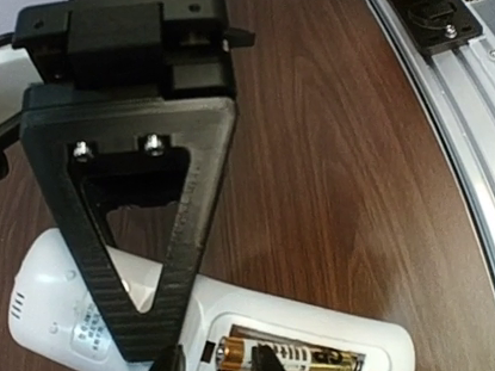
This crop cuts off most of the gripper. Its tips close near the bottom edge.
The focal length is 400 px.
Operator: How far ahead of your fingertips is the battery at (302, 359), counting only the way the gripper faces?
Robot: Approx. 1.0 cm
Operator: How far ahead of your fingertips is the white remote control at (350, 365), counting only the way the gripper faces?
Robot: Approx. 0.8 cm
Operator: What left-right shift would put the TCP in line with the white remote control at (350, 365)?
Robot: 4.1 cm to the right
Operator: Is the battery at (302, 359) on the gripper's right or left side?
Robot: Right
